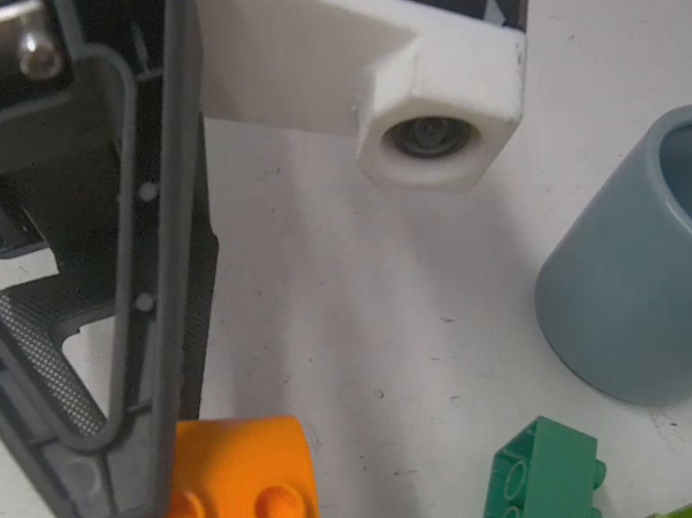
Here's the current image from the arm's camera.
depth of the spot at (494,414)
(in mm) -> roughly 239 millimetres
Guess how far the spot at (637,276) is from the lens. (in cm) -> roughly 22.0 centimetres
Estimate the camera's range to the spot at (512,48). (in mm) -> roughly 145 millimetres
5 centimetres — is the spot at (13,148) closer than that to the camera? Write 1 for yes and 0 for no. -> 0
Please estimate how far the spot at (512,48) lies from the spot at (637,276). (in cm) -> roughly 10.4 centimetres
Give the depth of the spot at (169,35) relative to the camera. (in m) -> roughly 0.094 metres
